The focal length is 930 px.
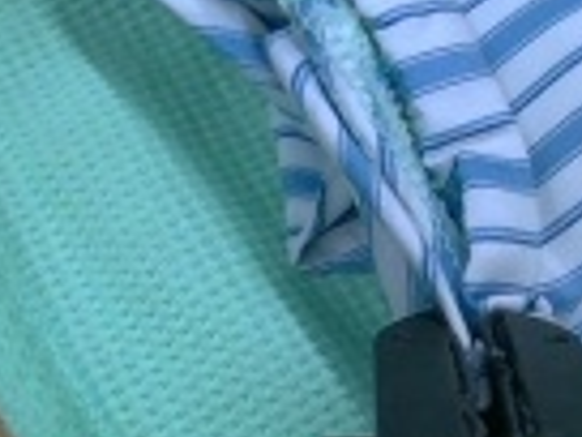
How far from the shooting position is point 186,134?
144 mm

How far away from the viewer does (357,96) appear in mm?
104

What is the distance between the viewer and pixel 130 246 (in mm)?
136

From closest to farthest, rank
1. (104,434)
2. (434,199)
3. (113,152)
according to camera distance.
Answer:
(434,199), (104,434), (113,152)

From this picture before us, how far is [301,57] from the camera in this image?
0.109 meters

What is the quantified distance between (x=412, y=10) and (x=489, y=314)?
36 mm

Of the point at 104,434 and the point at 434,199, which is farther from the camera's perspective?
the point at 104,434

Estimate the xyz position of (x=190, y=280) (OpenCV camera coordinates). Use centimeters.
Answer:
(-1.4, 0.9, 13.2)

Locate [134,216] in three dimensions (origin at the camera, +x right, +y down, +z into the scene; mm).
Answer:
(-22, 0, 137)

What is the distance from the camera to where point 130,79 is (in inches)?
5.85

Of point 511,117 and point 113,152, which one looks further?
point 113,152

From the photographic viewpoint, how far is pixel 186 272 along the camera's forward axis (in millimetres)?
133

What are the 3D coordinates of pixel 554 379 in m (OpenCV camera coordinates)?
(0.024, 0.015, 0.083)

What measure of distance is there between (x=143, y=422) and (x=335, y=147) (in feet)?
0.157

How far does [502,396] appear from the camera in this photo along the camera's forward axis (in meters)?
0.086

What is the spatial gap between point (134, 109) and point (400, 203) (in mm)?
62

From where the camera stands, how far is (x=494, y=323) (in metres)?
0.096

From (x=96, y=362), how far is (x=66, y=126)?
0.126 ft

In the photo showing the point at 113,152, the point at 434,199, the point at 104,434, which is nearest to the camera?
the point at 434,199

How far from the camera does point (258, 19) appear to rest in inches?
4.47

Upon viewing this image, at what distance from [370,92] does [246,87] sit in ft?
0.128

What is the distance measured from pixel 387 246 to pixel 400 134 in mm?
13
